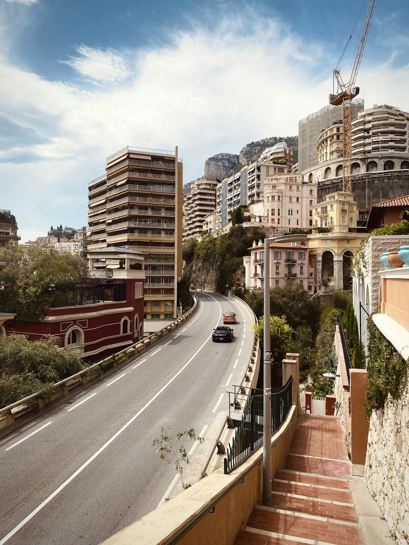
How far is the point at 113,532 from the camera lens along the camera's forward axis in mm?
8586

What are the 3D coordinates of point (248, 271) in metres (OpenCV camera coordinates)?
(7.79, -0.22, 64.75)

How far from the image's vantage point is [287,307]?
53.9m

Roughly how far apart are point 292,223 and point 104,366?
2303 inches

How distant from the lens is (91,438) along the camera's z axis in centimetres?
1347

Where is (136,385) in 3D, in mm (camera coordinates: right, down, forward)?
(-3640, 6070, 19828)

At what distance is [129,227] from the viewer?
5825 cm

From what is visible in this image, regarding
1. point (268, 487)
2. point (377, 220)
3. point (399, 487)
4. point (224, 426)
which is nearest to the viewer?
point (399, 487)

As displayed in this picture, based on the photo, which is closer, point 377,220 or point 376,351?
point 376,351

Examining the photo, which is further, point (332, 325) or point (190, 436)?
point (332, 325)

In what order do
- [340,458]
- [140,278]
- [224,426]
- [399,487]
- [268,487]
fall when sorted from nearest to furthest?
1. [399,487]
2. [268,487]
3. [340,458]
4. [224,426]
5. [140,278]

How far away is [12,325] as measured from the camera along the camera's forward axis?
2478 cm

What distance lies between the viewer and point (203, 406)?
17.2 m

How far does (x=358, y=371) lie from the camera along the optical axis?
31.8ft

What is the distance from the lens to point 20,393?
15.7 m

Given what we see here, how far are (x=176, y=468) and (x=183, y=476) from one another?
212 centimetres

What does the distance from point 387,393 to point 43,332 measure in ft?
72.9

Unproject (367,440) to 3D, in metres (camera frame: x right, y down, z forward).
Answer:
(4.23, 4.36, 9.57)

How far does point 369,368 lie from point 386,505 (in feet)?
11.2

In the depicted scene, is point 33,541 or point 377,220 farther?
point 377,220

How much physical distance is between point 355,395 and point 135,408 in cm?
1022

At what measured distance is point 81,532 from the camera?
8523 millimetres

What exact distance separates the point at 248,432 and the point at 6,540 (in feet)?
19.7
